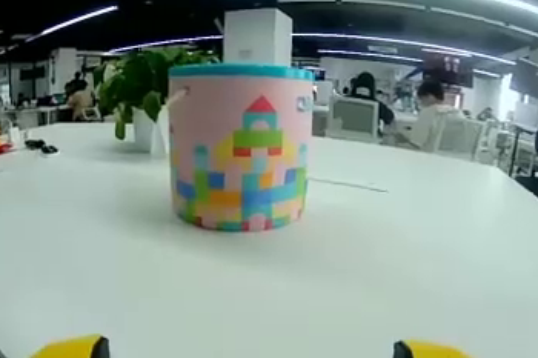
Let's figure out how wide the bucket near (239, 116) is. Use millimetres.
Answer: 175
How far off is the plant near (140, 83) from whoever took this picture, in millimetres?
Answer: 727
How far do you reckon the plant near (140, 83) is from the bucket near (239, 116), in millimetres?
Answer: 485
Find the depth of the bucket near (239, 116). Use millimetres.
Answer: 350
